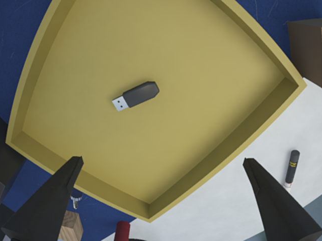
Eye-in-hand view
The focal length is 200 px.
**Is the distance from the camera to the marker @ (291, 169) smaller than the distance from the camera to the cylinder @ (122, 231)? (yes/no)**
yes

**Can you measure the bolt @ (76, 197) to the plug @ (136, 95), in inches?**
It comes to 7 inches.

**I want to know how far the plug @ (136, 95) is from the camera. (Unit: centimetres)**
Maybe 17 centimetres.

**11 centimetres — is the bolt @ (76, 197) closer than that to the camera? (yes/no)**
no

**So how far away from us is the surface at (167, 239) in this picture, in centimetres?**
Roughly 32 centimetres.

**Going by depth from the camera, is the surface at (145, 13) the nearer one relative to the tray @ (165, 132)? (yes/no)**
yes

